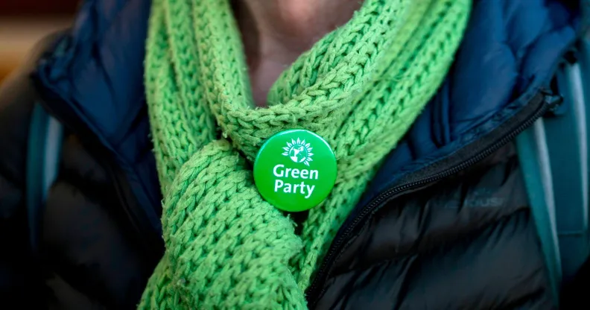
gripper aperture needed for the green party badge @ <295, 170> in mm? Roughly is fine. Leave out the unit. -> 39
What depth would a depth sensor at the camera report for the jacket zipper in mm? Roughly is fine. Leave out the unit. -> 375
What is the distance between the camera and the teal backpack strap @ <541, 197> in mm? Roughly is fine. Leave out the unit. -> 387
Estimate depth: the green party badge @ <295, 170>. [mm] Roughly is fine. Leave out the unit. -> 383
